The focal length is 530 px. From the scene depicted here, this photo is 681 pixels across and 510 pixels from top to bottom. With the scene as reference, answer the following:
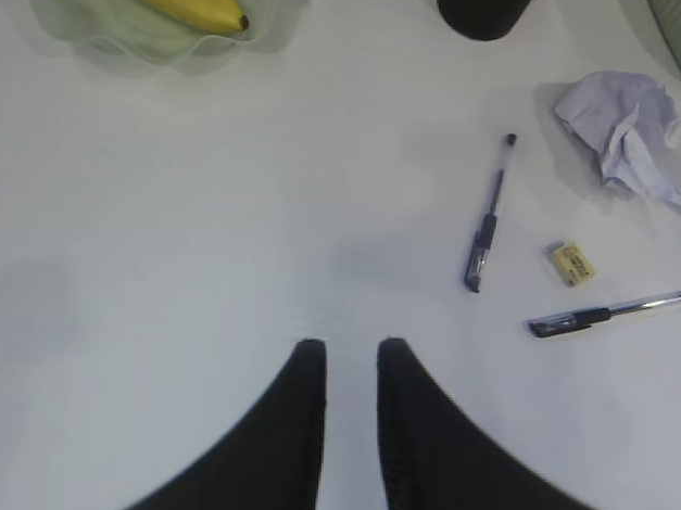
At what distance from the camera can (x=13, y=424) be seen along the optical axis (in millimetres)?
341

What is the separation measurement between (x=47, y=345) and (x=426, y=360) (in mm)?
259

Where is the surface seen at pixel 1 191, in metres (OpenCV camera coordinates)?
(-0.240, -0.045, 0.382)

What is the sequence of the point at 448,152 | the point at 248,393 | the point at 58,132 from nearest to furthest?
1. the point at 248,393
2. the point at 58,132
3. the point at 448,152

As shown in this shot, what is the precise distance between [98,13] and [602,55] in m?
0.457

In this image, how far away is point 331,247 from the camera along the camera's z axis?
41.0 cm

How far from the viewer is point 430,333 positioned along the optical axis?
40.3 centimetres

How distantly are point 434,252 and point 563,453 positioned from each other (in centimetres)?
17.1

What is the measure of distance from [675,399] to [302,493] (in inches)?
17.12

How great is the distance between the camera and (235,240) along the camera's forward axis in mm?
399

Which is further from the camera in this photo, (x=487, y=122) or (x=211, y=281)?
(x=487, y=122)

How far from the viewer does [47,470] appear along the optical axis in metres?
0.337

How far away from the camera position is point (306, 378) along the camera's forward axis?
9.9 centimetres

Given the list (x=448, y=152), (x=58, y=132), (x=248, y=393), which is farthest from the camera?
(x=448, y=152)

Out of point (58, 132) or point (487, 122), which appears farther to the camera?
point (487, 122)

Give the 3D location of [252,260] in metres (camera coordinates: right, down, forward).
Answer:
(-0.065, 0.004, 0.397)

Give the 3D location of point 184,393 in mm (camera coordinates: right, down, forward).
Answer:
(-104, 92, 363)

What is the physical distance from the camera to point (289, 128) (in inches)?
17.09

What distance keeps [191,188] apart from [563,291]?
304mm

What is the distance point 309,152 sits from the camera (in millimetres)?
431

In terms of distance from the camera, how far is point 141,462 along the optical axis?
1.139ft

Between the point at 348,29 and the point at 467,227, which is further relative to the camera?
the point at 348,29

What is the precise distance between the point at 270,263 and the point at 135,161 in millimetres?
129
